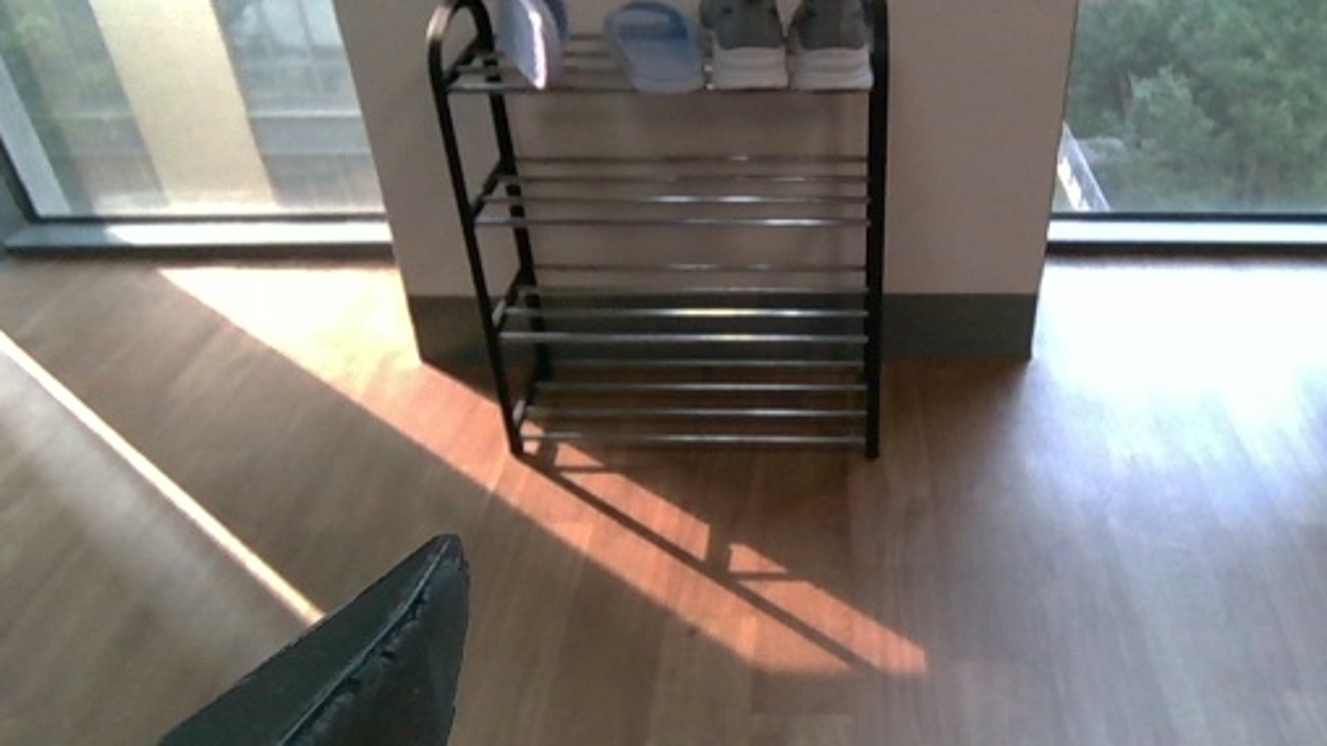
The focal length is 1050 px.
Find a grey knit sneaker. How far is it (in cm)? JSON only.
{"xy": [831, 37], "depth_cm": 111.9}
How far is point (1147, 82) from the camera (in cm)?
168.2
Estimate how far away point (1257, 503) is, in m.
1.244
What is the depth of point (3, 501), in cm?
124.4
